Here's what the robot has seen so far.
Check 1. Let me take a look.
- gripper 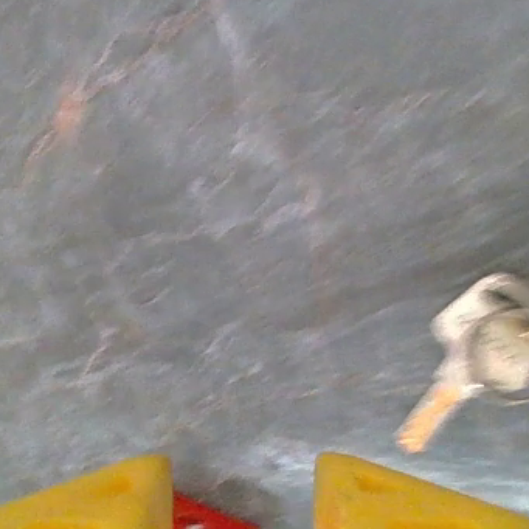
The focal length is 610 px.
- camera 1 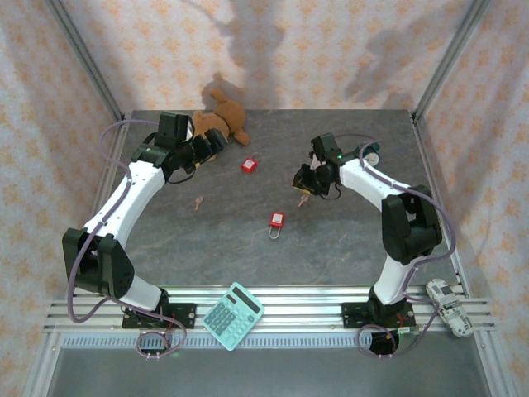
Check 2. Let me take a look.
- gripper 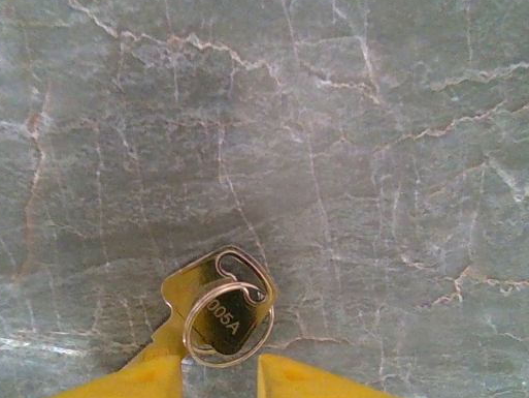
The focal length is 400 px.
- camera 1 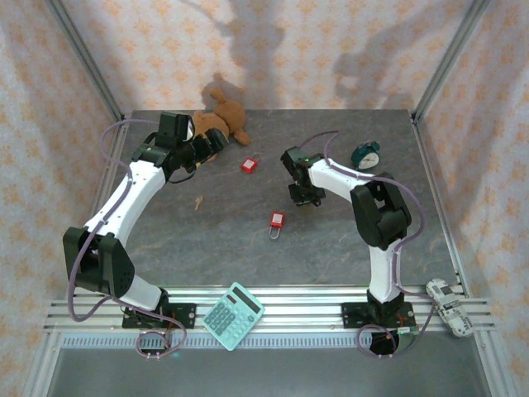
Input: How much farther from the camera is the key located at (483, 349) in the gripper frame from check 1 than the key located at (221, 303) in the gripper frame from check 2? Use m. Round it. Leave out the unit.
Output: 0.05
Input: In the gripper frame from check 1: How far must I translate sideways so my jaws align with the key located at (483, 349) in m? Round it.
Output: right: 0.06
